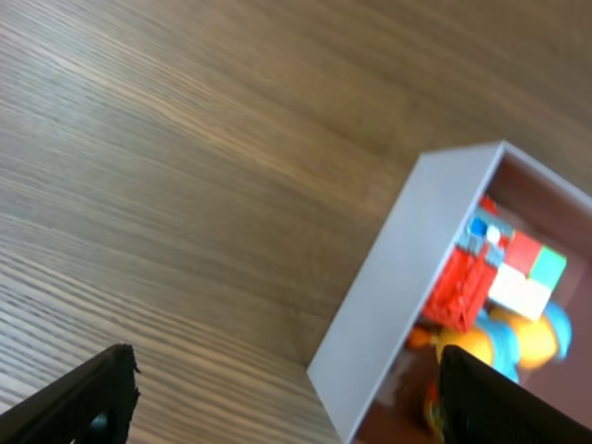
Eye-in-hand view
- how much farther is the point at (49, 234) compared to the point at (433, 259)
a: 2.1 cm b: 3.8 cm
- b
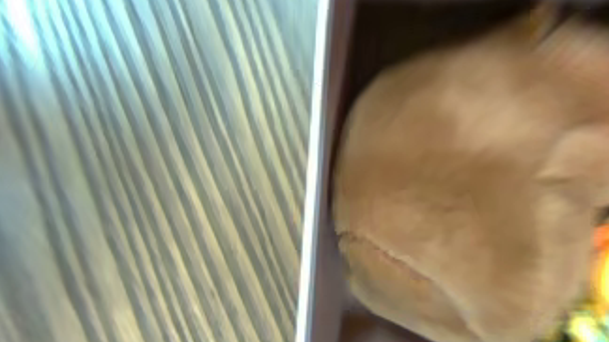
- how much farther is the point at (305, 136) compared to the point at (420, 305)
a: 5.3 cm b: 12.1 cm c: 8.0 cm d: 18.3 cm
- c
